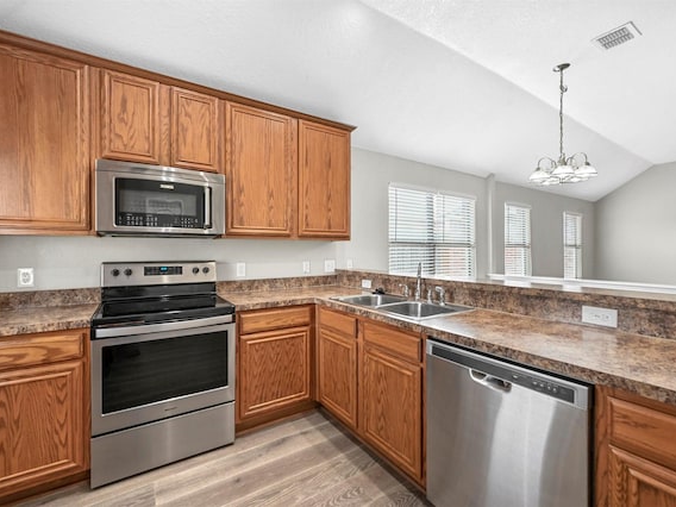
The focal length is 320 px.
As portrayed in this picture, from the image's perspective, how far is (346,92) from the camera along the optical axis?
2.77 metres

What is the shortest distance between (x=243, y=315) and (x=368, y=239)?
2.01 meters

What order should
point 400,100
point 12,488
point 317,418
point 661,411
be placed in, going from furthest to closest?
point 400,100
point 317,418
point 12,488
point 661,411

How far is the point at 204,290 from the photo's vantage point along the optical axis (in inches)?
98.0

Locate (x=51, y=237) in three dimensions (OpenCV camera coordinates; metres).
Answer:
(-1.93, -0.11, 2.06)

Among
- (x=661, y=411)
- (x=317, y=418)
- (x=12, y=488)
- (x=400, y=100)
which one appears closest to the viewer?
(x=661, y=411)

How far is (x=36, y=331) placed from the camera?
155 cm

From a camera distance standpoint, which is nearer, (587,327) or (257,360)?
(587,327)

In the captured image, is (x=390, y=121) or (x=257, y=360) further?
(x=390, y=121)

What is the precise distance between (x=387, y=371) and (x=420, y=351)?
0.31 metres

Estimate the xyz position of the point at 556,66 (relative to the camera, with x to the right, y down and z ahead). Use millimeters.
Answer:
(2003, -1732, 3097)

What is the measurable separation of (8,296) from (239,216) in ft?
4.99

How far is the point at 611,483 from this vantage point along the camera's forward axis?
1.04 meters

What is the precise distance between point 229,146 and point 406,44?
1543mm

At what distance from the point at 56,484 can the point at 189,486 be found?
726 millimetres

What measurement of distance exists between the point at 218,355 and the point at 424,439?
1327 millimetres

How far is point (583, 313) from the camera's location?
1617 millimetres

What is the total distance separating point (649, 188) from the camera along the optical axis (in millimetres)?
7331

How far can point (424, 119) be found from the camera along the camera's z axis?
11.8 ft

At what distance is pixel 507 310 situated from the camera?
1904 mm

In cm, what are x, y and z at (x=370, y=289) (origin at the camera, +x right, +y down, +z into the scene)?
(28, 32, 287)

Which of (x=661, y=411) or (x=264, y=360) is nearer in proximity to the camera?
(x=661, y=411)

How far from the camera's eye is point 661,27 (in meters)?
2.65
